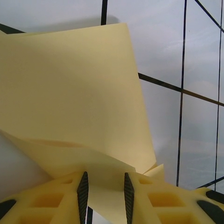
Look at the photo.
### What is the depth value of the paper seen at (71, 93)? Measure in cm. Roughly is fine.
around 9 cm

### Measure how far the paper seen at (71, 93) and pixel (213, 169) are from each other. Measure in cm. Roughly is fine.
around 22 cm

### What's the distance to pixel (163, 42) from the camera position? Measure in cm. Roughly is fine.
around 15 cm

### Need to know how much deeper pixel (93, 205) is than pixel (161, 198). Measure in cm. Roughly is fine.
around 3 cm

